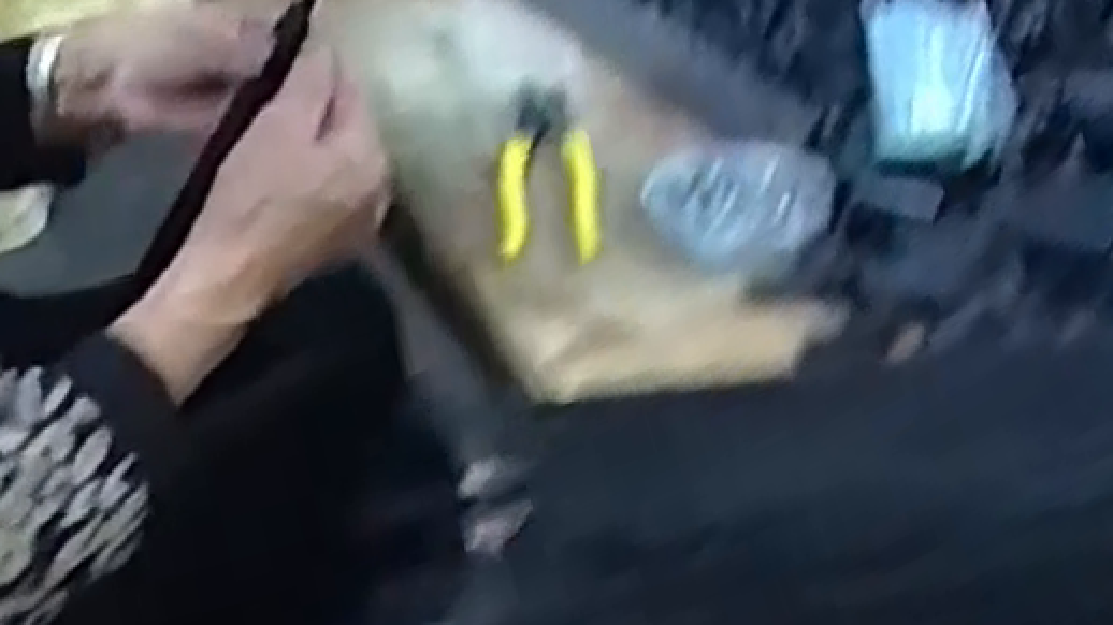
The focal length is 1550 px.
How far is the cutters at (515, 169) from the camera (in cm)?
76.5
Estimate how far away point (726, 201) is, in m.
0.726
